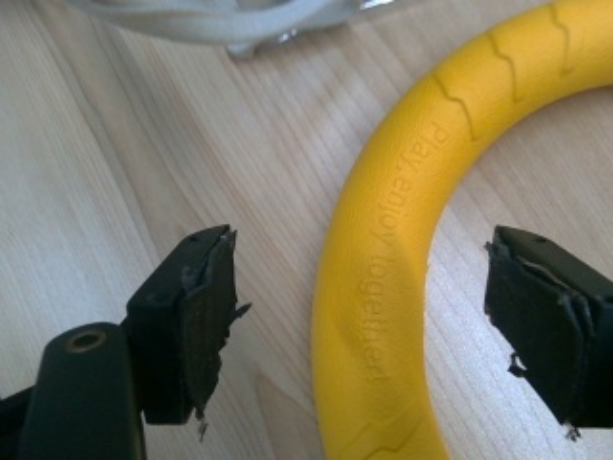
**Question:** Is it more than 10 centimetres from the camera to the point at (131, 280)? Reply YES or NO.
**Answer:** YES

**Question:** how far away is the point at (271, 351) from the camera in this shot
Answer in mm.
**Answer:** 179 millimetres

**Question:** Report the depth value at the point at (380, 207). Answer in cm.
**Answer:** 14.8 centimetres

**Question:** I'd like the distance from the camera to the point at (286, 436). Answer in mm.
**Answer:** 172 millimetres

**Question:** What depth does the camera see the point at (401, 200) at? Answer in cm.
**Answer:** 14.8 centimetres

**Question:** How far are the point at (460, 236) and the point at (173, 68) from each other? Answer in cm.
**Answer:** 16.2 centimetres

